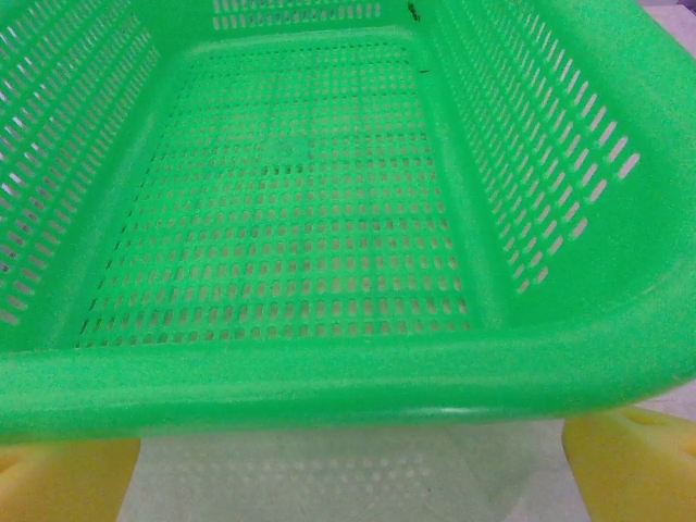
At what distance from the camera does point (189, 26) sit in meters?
0.34

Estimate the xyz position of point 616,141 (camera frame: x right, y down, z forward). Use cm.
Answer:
(8.4, -3.7, 13.0)

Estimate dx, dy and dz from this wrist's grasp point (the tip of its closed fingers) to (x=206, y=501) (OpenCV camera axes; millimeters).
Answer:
(-48, 47, 52)

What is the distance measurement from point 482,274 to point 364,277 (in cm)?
5.2

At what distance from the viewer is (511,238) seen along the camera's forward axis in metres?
0.18

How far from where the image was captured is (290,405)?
0.07 metres

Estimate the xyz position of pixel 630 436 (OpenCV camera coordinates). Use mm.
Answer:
(50, 30, 73)

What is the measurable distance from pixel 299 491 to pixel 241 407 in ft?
0.32

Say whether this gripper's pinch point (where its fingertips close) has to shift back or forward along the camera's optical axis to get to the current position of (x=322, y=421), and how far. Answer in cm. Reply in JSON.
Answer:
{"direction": "back", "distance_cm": 2.5}

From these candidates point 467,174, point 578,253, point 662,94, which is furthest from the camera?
point 467,174

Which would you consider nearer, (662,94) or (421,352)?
(421,352)

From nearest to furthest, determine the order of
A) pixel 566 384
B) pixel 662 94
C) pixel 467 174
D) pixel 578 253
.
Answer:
pixel 566 384
pixel 662 94
pixel 578 253
pixel 467 174

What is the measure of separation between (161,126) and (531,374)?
0.28 metres

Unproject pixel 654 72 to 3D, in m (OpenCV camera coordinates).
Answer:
(0.087, -0.053, 0.119)

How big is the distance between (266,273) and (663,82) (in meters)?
0.16

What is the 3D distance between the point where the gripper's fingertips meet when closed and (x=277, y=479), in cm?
7.2

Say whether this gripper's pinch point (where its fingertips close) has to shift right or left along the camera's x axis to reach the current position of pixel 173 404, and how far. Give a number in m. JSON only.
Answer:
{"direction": "left", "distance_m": 0.028}

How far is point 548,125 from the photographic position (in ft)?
0.55

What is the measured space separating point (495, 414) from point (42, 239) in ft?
0.66

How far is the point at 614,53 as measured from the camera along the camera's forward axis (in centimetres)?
13.2

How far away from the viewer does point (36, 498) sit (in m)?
0.07

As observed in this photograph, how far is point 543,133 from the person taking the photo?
0.559 ft

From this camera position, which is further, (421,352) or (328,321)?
(328,321)

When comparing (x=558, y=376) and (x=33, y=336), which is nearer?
(x=558, y=376)

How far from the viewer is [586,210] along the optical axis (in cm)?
14.1

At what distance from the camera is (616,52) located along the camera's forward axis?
13.2 centimetres

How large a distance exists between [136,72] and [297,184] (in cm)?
14.8
